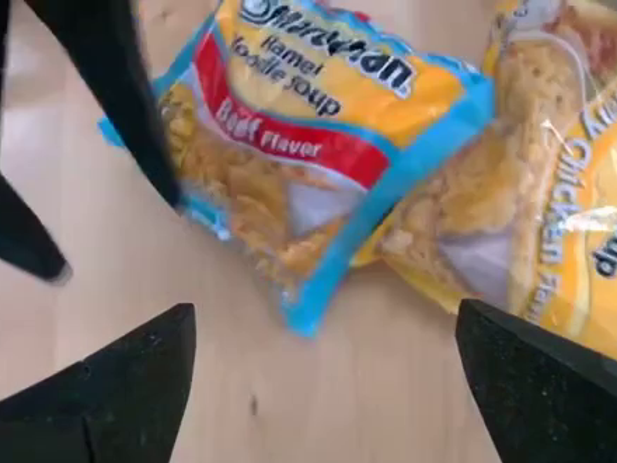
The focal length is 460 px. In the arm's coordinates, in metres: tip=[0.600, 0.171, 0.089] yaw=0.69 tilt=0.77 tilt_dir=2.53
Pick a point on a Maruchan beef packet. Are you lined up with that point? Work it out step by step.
Maruchan beef packet: at (296, 156)
Going straight down, the gripper lands at: (361, 371)
Error right in the image ≈ -0.017 m
Error up in the image ≈ 0.080 m
Image right, in the arm's axes = (cos(yaw), sin(yaw)) = (cos(0.69), sin(0.69)) = (0.771, 0.637)
Image up, in the arm's axes = (-sin(yaw), cos(yaw)) = (-0.637, 0.771)
Move = error right × image right + error up × image up = -0.017 × (0.771, 0.637) + 0.080 × (-0.637, 0.771) = (-0.064, 0.051) m
New position = tip + move = (0.600, 0.171) + (-0.064, 0.051) = (0.536, 0.222) m
Length of the move = √((-0.064)² + 0.051²) = 0.082 m
Lined up (within 0.02 m)? 0.082 ≥ 0.02, so no
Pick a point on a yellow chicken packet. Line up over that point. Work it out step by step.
Yellow chicken packet: at (598, 211)
Going straight down, the gripper lands at: (361, 371)
Error right in the image ≈ 0.083 m
Error up in the image ≈ 0.044 m
Image right, in the arm's axes = (cos(yaw), sin(yaw)) = (cos(0.69), sin(0.69)) = (0.771, 0.637)
Image up, in the arm's axes = (-sin(yaw), cos(yaw)) = (-0.637, 0.771)
Move = error right × image right + error up × image up = 0.083 × (0.771, 0.637) + 0.044 × (-0.637, 0.771) = (0.036, 0.087) m
New position = tip + move = (0.600, 0.171) + (0.036, 0.087) = (0.636, 0.258) m
Length of the move = √(0.036² + 0.087²) = 0.094 m
Lined up before moving (within 0.02 m)? 0.094 ≥ 0.02, so no
